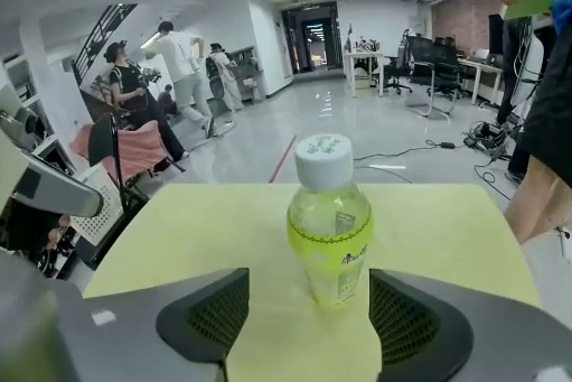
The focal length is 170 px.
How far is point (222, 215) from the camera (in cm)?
36.7
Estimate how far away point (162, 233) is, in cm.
34.6
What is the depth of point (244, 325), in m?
0.191
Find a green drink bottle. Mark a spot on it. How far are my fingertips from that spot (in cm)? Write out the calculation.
Where the fingertips would meet: at (296, 267), depth ≈ 10.7 cm
Green drink bottle: at (329, 221), depth ≈ 9.1 cm
Forward = object depth − fingertip depth = 9.1 − 10.7 = -1.6 cm
Right of the fingertips ≈ 1.9 cm
Down from the fingertips ≈ -3.4 cm
Straight-line distance = √(forward² + right² + down²) = √((-1.6)² + 1.9² + (-3.4)²) = 4.2 cm
